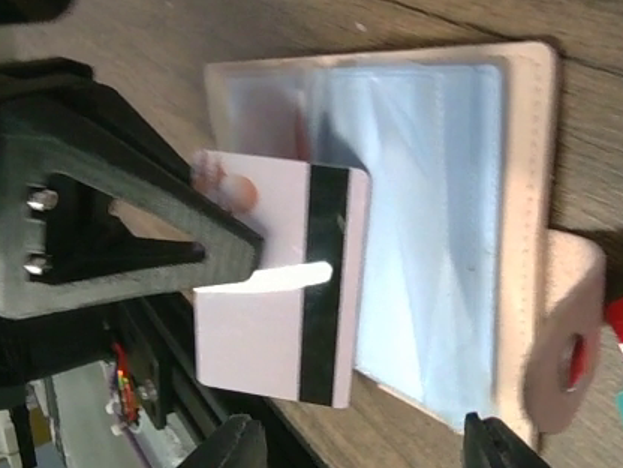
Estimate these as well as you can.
the spot at pixel (303, 422)/the spot at pixel (613, 215) farther from lens: the spot at pixel (303, 422)
the spot at pixel (412, 324) distance from lens: 0.16 m
the spot at pixel (199, 264) distance to camera: 0.18 m
more distant of the spot at pixel (599, 153) / the spot at pixel (512, 359): the spot at pixel (512, 359)
